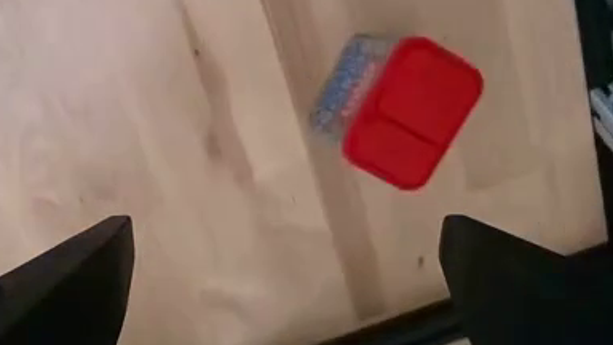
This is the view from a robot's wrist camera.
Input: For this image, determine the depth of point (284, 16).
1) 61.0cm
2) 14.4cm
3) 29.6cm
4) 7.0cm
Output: 3
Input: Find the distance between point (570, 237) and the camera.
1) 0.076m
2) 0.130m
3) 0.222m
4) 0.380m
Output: 4
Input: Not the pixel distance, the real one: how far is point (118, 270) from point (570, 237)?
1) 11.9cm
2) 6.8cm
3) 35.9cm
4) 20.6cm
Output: 3
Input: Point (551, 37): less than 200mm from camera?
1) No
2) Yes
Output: 1
